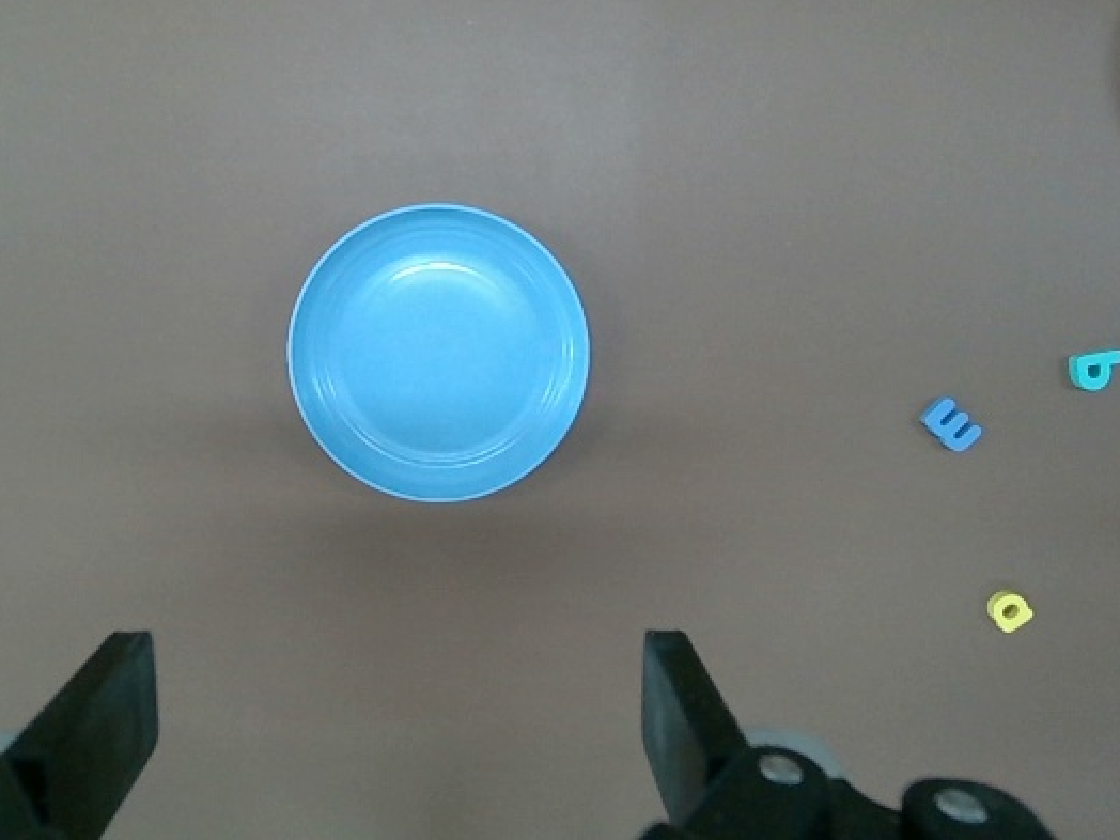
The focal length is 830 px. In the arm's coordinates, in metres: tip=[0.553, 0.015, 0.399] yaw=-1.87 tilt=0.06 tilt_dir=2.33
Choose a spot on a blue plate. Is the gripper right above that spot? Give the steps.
Blue plate: pixel (439, 353)
Where the gripper would land: (455, 347)
Gap right in the image ≈ -0.011 m
Gap up in the image ≈ -0.004 m
Image right, in the arm's axes = (cos(yaw), sin(yaw)) = (cos(-1.87), sin(-1.87)) = (-0.295, -0.956)
Image up, in the arm's axes = (-sin(yaw), cos(yaw)) = (0.956, -0.295)
Move = gap right · image right + gap up · image up = -0.011 · (-0.295, -0.956) + (-0.004) · (0.956, -0.295) = (-0.001, 0.012) m
New position = tip + move = (0.553, 0.015) + (-0.001, 0.012) = (0.552, 0.027) m
Distance to move = √((-0.001)² + 0.012²) = 0.012 m
Lined up (within 0.02 m)? 0.012 < 0.02, so yes
